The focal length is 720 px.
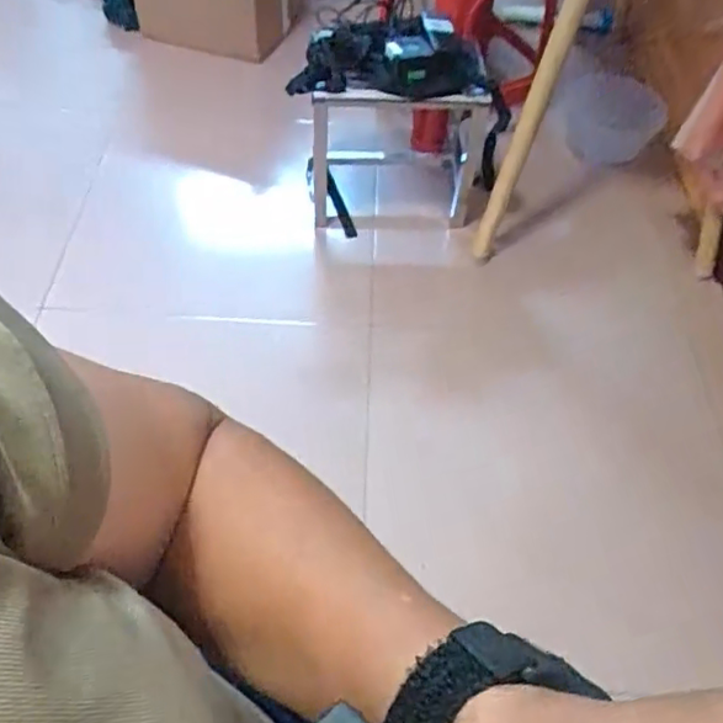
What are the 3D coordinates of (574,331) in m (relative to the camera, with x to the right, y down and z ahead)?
(0.394, -0.055, 1.333)

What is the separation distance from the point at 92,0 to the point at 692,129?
1.66m

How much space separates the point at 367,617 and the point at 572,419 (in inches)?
43.66

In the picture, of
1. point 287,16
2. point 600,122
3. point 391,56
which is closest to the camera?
point 391,56

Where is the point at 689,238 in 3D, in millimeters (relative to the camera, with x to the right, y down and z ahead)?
(659, -248, 1439)

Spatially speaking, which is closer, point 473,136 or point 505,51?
point 473,136

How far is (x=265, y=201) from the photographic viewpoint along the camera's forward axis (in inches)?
75.10

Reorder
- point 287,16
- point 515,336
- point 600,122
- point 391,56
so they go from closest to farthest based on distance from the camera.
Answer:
1. point 391,56
2. point 515,336
3. point 600,122
4. point 287,16

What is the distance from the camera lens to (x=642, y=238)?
1396mm

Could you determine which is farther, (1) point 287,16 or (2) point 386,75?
(1) point 287,16

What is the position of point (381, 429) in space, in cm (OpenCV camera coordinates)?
(3.5, 12.0, 129.0)

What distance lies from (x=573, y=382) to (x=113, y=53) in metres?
1.59

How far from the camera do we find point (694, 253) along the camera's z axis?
4.665 feet

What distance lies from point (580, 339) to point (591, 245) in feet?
0.70

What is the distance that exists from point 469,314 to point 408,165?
1.174ft

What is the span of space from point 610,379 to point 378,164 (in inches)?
25.67

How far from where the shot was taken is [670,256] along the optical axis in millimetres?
1350

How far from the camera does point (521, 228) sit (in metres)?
1.47

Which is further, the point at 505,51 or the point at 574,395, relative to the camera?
the point at 505,51

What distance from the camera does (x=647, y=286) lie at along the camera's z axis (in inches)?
52.22

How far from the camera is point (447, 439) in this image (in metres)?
1.29

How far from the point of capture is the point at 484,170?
54.54 inches

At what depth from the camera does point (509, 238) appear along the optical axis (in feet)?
4.79
